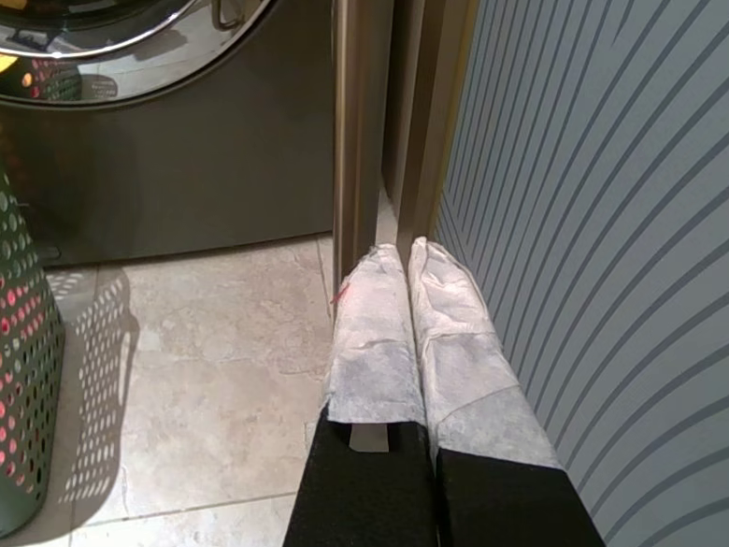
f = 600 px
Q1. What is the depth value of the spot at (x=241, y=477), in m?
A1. 0.720 meters

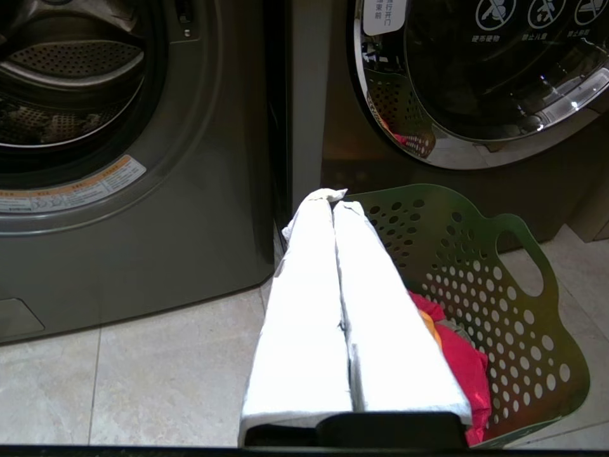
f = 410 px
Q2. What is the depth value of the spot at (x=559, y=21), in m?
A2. 0.582 meters

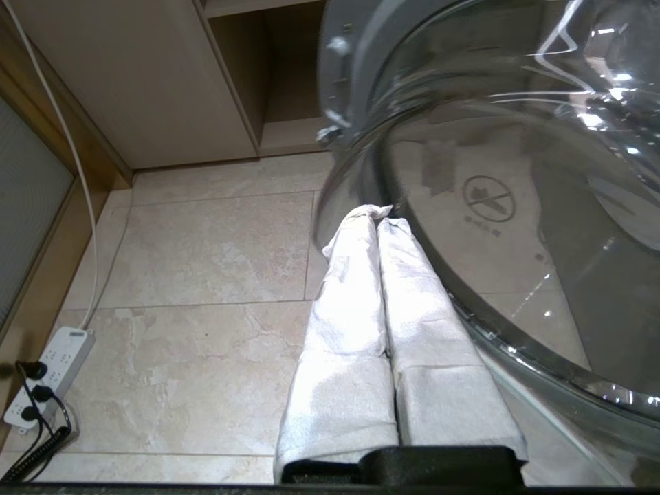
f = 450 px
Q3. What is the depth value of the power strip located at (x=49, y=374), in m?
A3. 1.103 meters

